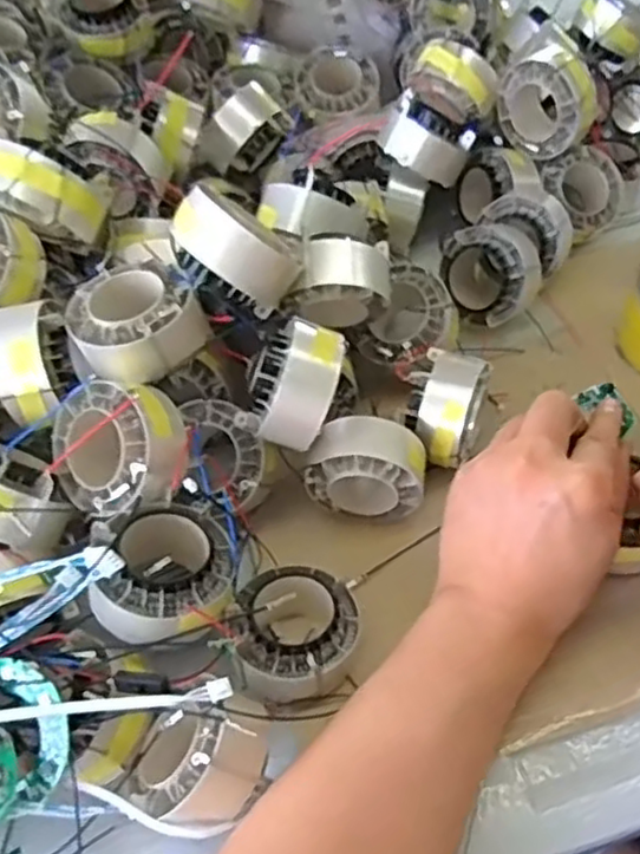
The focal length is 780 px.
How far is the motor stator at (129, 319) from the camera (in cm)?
41.0
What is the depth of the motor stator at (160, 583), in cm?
37.9
